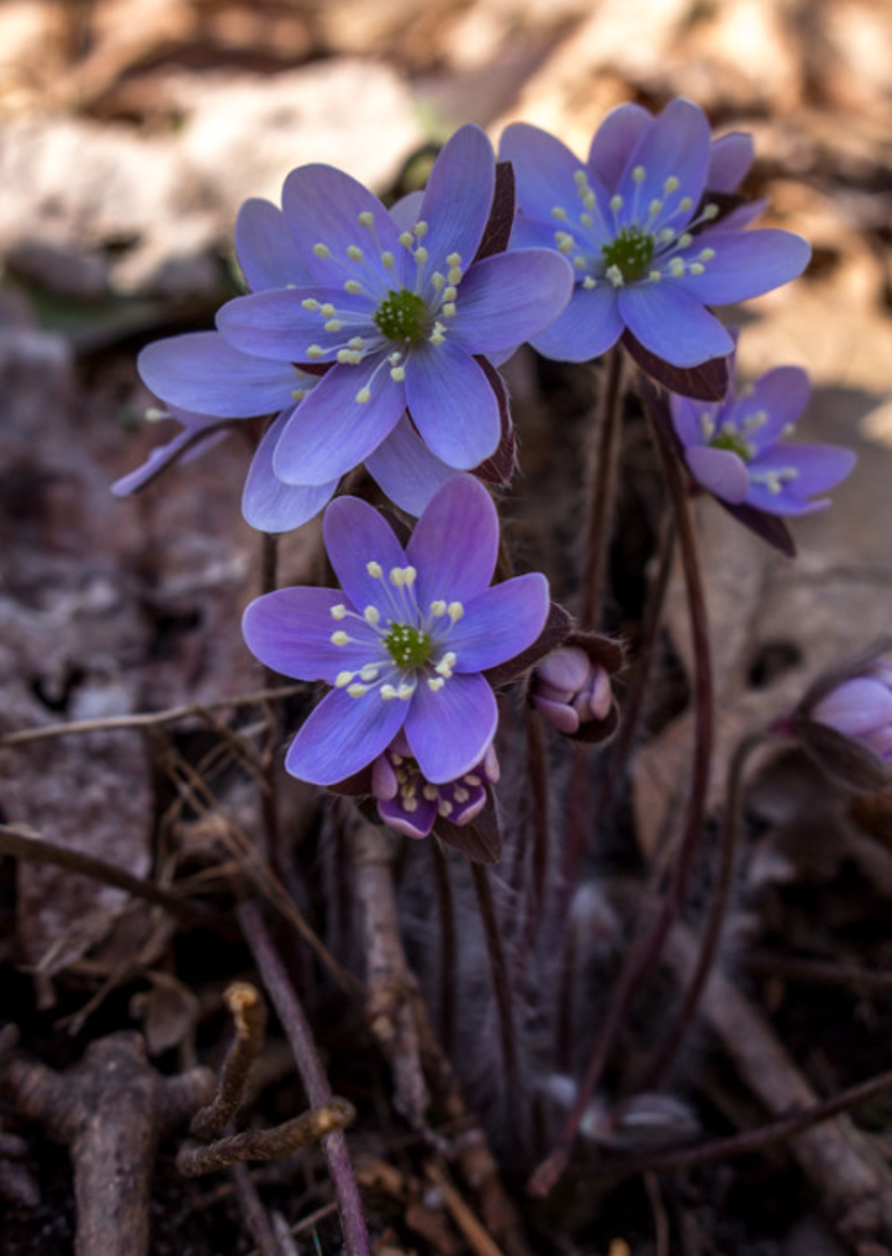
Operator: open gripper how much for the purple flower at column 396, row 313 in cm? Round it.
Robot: About 3 cm
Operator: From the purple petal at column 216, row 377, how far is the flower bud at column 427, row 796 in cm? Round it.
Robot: About 4 cm
